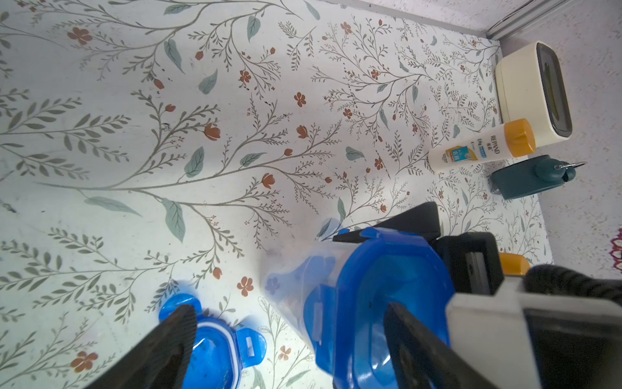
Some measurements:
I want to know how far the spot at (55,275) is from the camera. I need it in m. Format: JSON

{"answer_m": 0.162}

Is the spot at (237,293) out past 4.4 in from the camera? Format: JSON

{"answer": true}

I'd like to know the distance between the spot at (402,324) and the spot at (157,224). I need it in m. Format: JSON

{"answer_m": 0.196}

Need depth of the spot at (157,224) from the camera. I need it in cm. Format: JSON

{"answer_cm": 19.1}

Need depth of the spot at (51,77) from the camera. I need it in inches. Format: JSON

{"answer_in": 6.9}

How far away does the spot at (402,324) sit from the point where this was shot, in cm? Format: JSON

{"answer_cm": 8.0}

